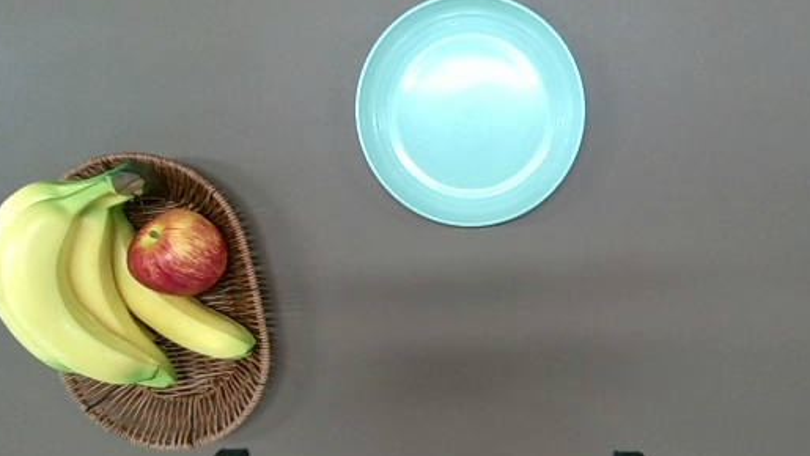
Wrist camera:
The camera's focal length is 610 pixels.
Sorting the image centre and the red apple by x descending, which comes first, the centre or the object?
the centre
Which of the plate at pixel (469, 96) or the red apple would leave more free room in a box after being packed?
the red apple
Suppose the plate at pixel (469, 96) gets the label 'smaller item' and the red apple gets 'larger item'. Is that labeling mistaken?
yes
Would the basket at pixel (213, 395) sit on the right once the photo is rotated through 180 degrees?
yes
